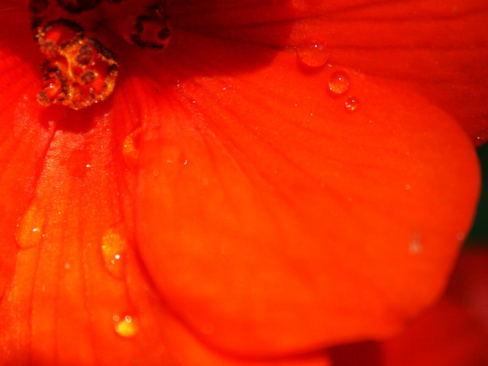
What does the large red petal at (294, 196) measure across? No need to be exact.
15 mm
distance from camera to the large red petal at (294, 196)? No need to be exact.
62 mm
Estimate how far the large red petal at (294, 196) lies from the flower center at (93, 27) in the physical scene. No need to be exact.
14 mm
